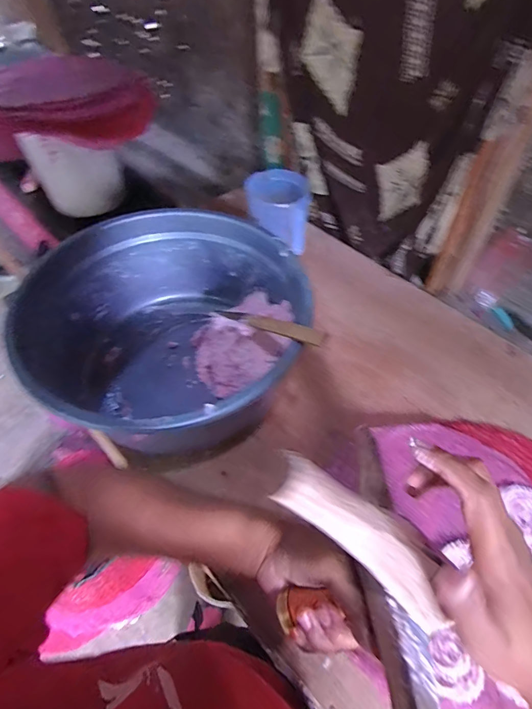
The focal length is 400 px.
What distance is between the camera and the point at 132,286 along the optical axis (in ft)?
2.416

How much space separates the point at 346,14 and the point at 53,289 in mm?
659

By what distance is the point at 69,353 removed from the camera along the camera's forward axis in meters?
0.672

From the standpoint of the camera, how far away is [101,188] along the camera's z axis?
3.588 ft

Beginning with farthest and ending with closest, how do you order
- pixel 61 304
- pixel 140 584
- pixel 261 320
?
pixel 140 584 → pixel 61 304 → pixel 261 320

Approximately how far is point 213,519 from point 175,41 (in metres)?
1.440

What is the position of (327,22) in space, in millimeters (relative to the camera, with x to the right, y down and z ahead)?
(107, -572, 690)

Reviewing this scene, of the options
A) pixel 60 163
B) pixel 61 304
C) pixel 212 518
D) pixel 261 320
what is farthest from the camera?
pixel 60 163

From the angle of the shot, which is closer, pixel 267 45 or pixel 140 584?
pixel 267 45

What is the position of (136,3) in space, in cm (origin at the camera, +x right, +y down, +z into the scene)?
(-42.3, -114.9, 133.2)

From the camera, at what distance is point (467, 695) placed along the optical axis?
41.3cm

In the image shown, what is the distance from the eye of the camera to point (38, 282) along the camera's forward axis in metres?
0.626

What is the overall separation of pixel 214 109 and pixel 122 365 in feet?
3.334

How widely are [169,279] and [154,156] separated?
75.9cm

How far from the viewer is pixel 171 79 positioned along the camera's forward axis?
1349 mm

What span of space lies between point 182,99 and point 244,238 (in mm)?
965

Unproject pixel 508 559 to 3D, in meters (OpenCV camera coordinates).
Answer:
(0.132, 0.111, 0.210)

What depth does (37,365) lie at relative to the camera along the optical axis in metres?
0.626

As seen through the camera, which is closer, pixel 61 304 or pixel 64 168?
pixel 61 304

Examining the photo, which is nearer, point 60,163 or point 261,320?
point 261,320

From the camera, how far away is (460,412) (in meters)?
0.644

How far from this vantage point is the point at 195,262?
2.445 ft

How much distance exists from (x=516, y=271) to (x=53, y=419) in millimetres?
1743
